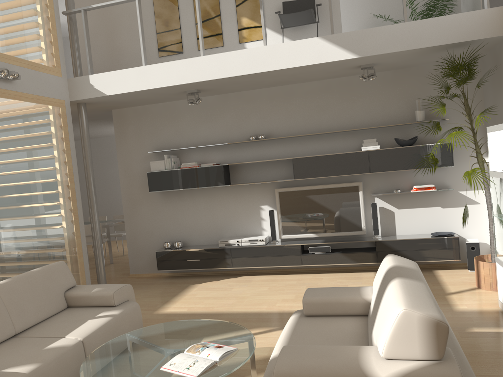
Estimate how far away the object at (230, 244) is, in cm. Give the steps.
Opposite edges: (218, 244), (241, 246)
True size ≈ 33.8 cm
Size in pixels = √((241 - 218)² + (246 - 244)²) = 23 px
Focal length ≈ 440 px
Depth = focal length · true size / size in pixels = 440 · 33.8 / 23 = 646.6 cm
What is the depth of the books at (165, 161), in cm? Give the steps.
Opposite edges: (165, 154), (165, 170)
True size ≈ 23.1 cm
Size in pixels = 170 - 154 = 16 px
Depth = focal length · true size / size in pixels = 440 · 23.1 / 16 = 635.2 cm
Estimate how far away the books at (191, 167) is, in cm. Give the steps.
Opposite edges: (181, 167), (199, 166)
True size ≈ 28.0 cm
Size in pixels = √((199 - 181)² + (167 - 166)²) = 18 px
Depth = focal length · true size / size in pixels = 440 · 28.0 / 18 = 684.4 cm
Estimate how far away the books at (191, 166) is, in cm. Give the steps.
Opposite edges: (180, 166), (200, 165)
True size ≈ 29.1 cm
Size in pixels = √((200 - 180)² + (166 - 165)²) = 20 px
Depth = focal length · true size / size in pixels = 440 · 29.1 / 20 = 640.2 cm
